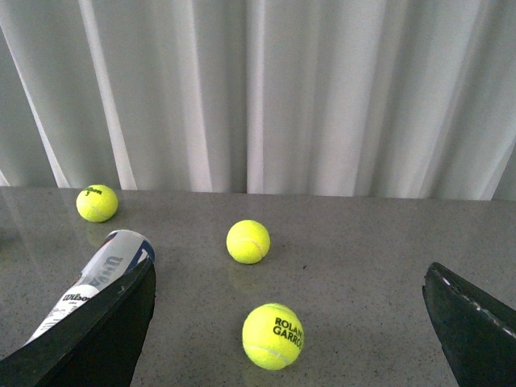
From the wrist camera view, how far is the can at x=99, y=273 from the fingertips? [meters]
roughly 0.334 meters
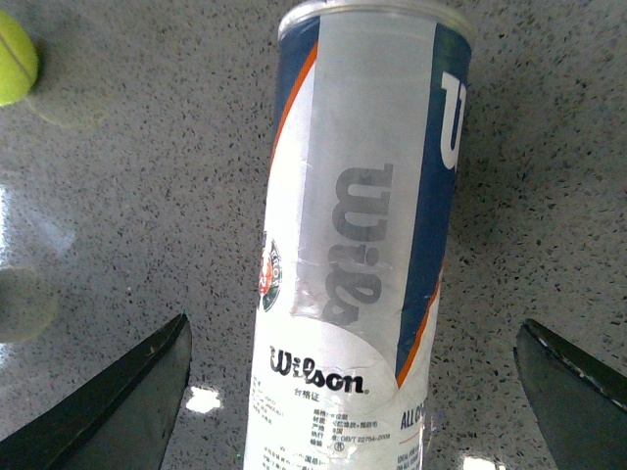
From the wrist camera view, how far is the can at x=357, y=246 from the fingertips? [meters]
roughly 0.028 meters
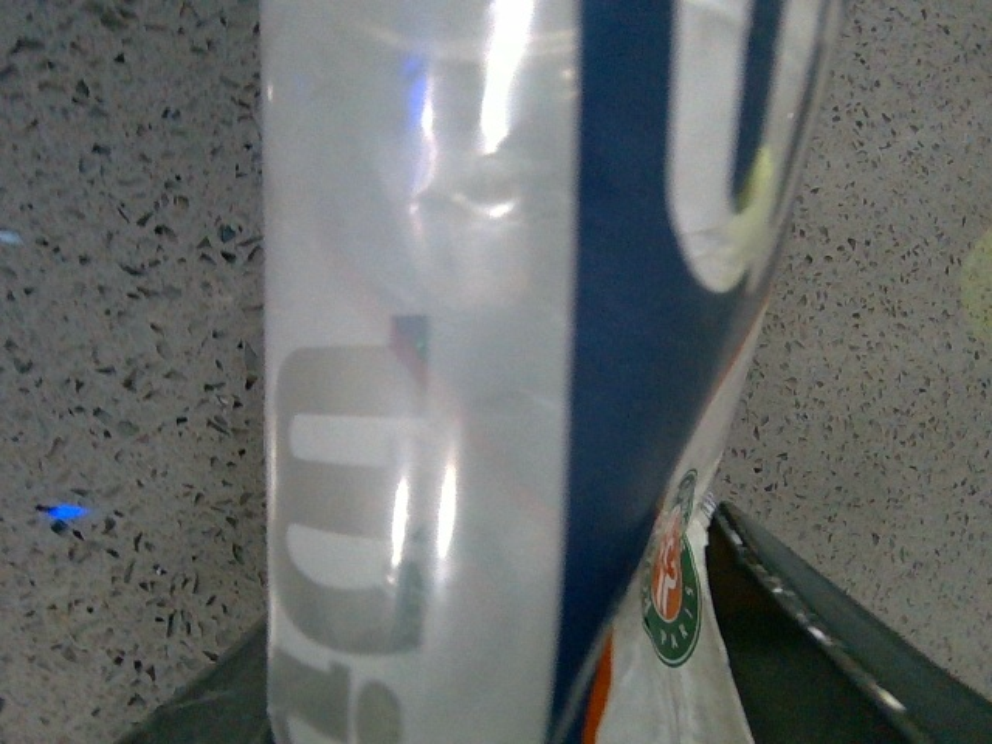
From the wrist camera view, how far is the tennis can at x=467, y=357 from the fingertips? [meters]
roughly 0.047 meters
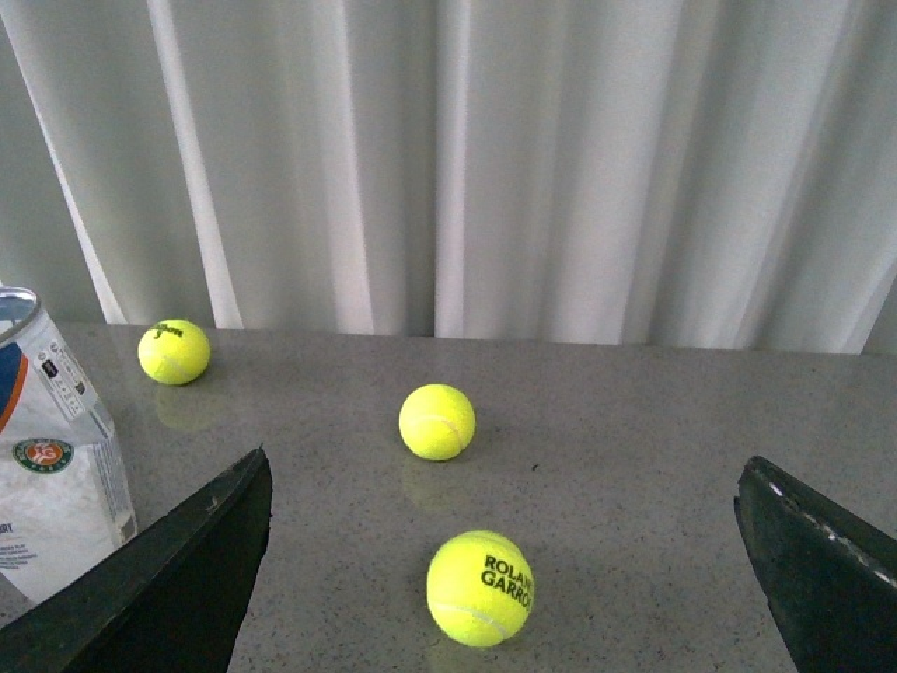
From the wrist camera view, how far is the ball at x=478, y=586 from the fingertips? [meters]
roughly 0.264 meters
